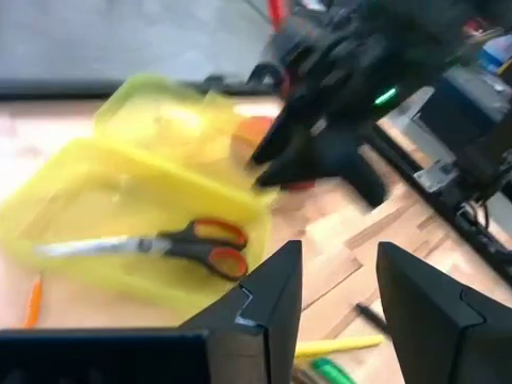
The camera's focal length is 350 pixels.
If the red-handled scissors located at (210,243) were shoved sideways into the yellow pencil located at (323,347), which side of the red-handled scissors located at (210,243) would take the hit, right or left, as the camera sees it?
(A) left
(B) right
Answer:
B
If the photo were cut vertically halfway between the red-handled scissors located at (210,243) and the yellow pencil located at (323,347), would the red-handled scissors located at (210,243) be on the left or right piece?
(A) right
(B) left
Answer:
B
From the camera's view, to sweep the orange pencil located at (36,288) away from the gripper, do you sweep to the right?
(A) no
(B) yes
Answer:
A
